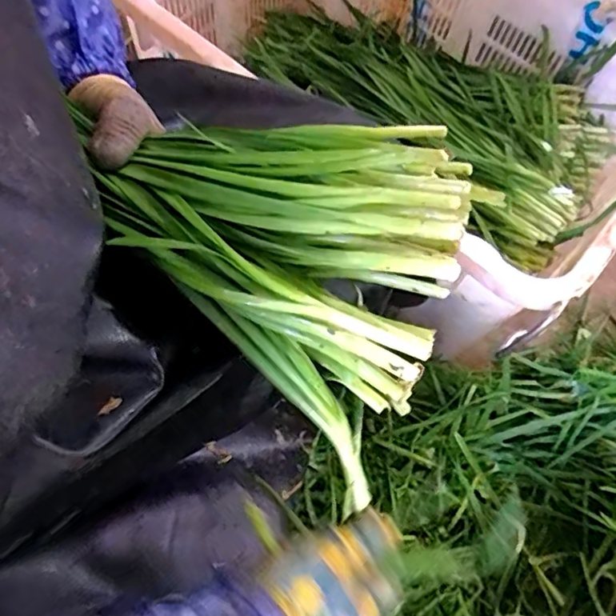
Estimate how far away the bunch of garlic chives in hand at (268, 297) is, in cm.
30.5
